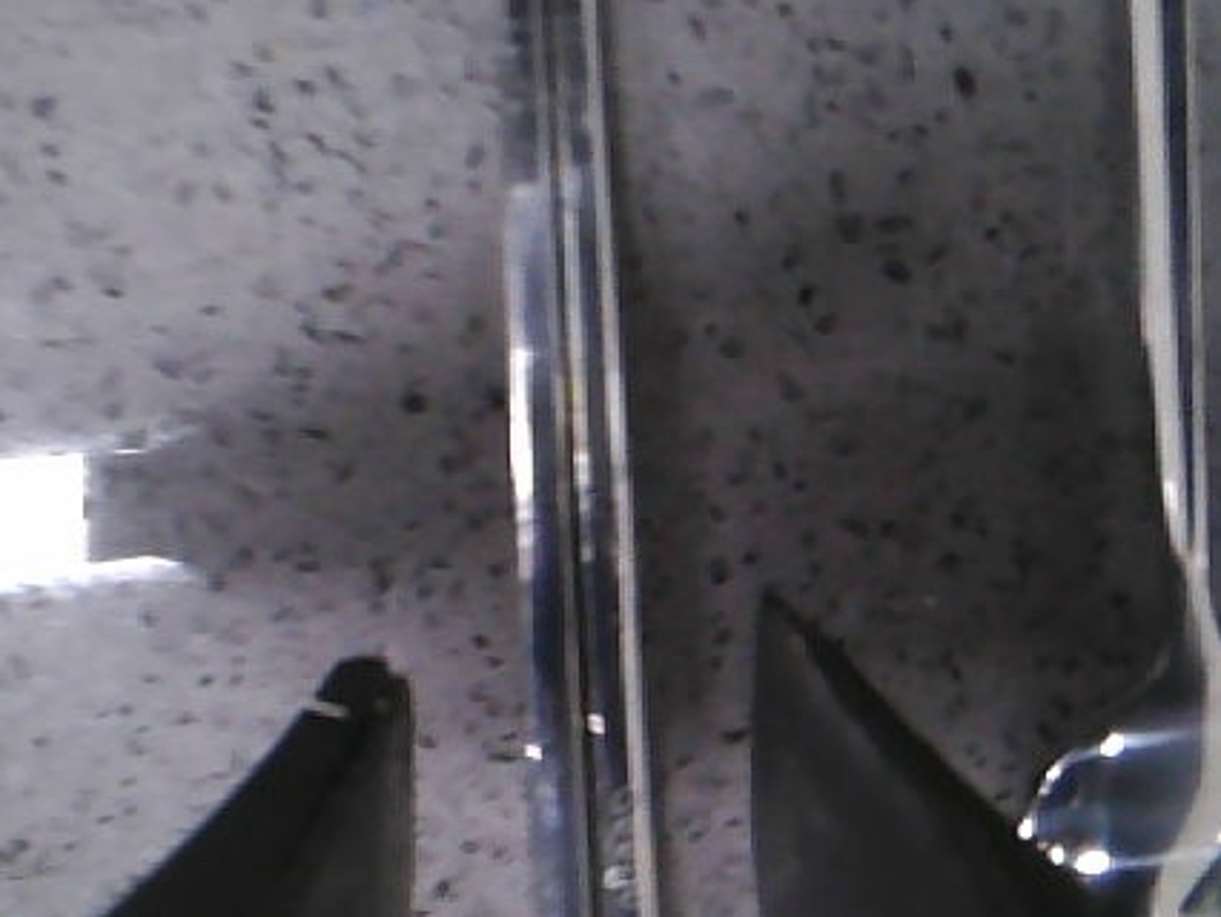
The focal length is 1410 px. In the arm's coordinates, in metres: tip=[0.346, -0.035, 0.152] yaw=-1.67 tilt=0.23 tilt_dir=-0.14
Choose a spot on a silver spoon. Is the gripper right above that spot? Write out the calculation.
Silver spoon: at (1193, 812)
Where the gripper would land: (593, 620)
Gap right in the image ≈ 0.067 m
Gap up in the image ≈ -0.025 m
Image right, in the arm's axes = (cos(yaw), sin(yaw)) = (cos(-1.67), sin(-1.67)) = (-0.099, -0.995)
Image up, in the arm's axes = (-sin(yaw), cos(yaw)) = (0.995, -0.099)
Move = gap right × image right + gap up × image up = 0.067 × (-0.099, -0.995) + (-0.025) × (0.995, -0.099) = (-0.032, -0.064) m
Goal = tip + move = (0.346, -0.035) + (-0.032, -0.064) = (0.314, -0.099) m
Distance to move = √((-0.032)² + (-0.064)²) = 0.072 m
Lined up (within 0.02 m)? 0.072 ≥ 0.02, so no
